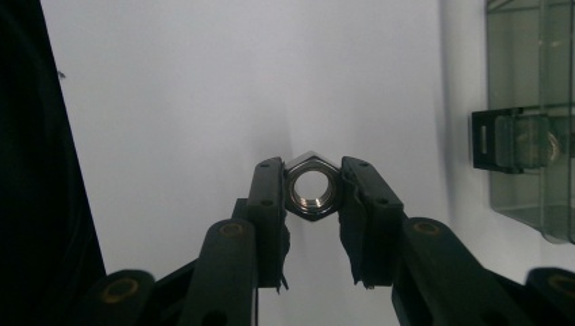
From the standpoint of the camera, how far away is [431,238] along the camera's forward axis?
63 millimetres

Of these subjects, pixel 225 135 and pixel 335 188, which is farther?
pixel 225 135

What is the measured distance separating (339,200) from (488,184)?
0.104 metres

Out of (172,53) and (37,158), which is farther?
(37,158)

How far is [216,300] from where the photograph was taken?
1.94 inches

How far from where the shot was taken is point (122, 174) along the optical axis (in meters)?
0.137

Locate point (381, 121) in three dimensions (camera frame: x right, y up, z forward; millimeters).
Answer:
(45, 20, 140)

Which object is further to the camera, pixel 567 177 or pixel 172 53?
pixel 172 53

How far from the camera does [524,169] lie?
11.5 cm

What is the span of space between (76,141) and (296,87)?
104 millimetres

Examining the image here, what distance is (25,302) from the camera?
171 millimetres

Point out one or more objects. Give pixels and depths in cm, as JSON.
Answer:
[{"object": "hex nut", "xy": [309, 185], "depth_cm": 13.2}]

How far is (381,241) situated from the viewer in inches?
2.72

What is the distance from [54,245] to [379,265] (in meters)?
0.182

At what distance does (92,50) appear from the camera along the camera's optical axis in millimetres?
129

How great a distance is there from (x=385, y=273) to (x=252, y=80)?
9.8 cm

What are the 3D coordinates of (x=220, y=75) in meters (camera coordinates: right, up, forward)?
(-0.030, 0.040, 0.133)

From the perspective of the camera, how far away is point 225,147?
0.452 feet
